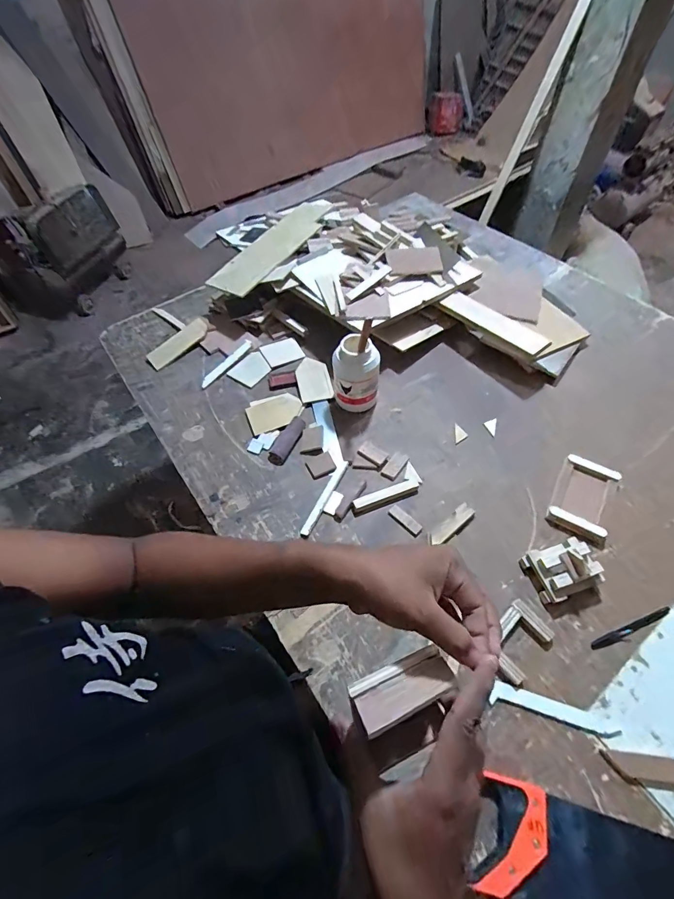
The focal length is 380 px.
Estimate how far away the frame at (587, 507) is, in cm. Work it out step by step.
Edge pixels: (599, 464), (572, 534)
True size ≈ 14.2 cm
Size in pixels = sqrt((599 - 572)^2 + (534 - 464)^2) = 75 px
Depth = focal length * true size / size in pixels = 380 * 14.2 / 75 = 71.9 cm
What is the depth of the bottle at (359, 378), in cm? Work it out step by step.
Edge pixels: (356, 333), (356, 413)
True size ≈ 17.1 cm
Size in pixels = 413 - 333 = 80 px
Depth = focal length * true size / size in pixels = 380 * 17.1 / 80 = 81.2 cm
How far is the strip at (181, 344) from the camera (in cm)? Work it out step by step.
Edge pixels: (150, 365), (207, 323)
True size ≈ 18.9 cm
Size in pixels = sqrt((207 - 150)^2 + (365 - 323)^2) = 71 px
Depth = focal length * true size / size in pixels = 380 * 18.9 / 71 = 101.2 cm
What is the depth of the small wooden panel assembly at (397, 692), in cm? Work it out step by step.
Edge pixels: (358, 716), (455, 662)
True size ≈ 8.0 cm
Size in pixels = sqrt((455 - 358)^2 + (716 - 662)^2) = 111 px
Depth = focal length * true size / size in pixels = 380 * 8.0 / 111 = 27.4 cm
